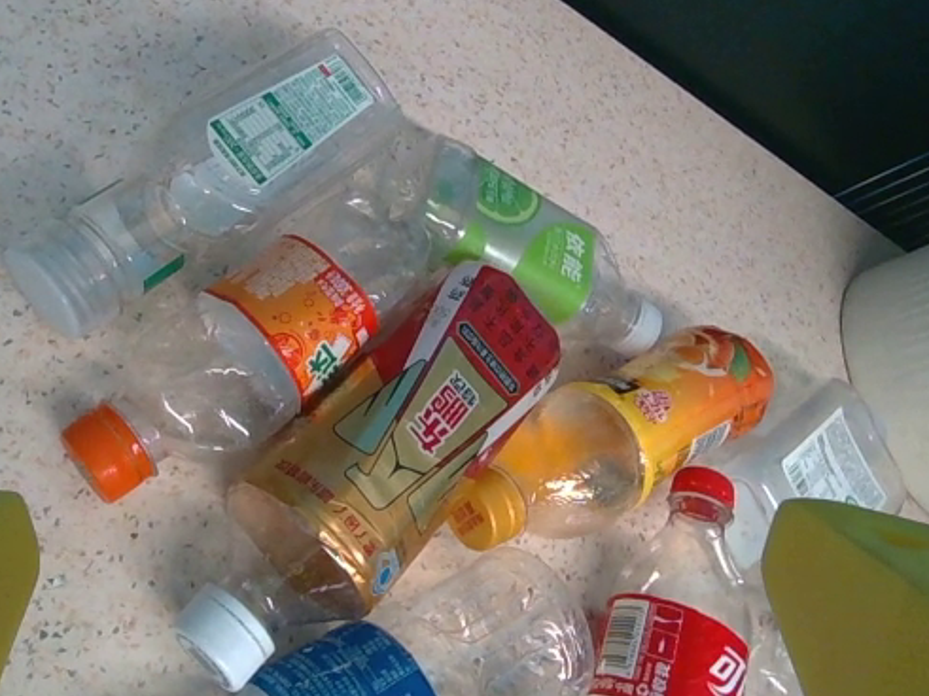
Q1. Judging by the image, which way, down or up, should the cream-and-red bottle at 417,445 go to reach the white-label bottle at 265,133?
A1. up

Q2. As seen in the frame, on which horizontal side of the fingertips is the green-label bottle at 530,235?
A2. right

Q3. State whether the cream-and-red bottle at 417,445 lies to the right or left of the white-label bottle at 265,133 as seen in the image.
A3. right

